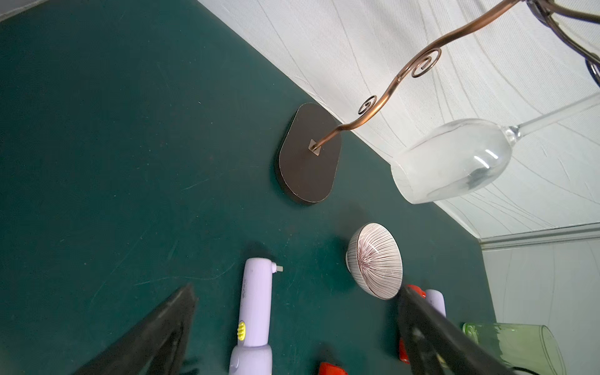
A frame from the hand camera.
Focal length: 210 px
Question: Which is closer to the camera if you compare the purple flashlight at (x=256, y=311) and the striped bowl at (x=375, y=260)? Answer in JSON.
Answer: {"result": "purple flashlight"}

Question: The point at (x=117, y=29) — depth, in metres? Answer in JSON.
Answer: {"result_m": 0.296}

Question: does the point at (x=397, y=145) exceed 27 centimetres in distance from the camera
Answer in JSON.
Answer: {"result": true}

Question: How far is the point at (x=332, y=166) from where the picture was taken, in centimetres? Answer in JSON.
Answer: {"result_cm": 41.6}

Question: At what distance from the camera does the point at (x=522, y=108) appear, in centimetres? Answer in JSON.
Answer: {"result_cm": 39.7}

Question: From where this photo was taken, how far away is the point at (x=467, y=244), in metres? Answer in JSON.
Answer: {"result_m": 0.666}

